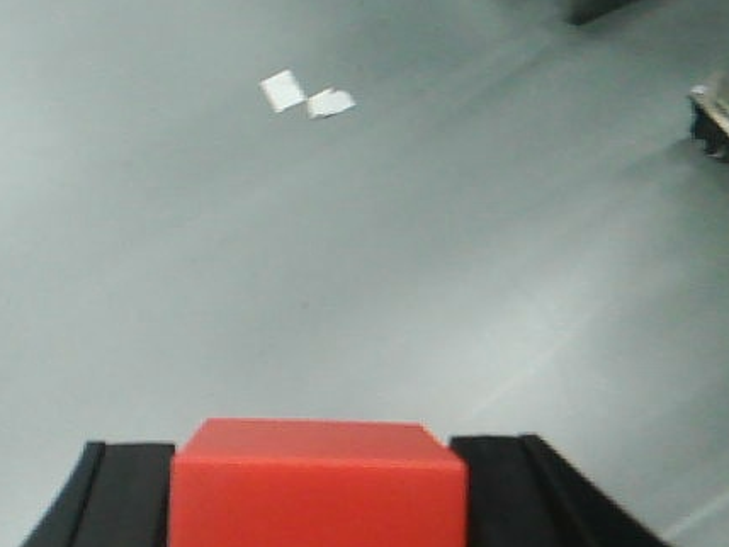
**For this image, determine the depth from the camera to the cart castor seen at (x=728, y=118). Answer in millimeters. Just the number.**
1111

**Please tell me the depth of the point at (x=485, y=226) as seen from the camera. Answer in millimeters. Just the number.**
1151

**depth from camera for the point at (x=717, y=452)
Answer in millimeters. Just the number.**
1039

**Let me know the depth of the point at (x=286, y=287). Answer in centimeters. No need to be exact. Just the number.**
101

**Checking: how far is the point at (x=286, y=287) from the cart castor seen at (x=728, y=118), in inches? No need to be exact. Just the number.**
24

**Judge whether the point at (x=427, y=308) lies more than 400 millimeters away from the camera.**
Yes

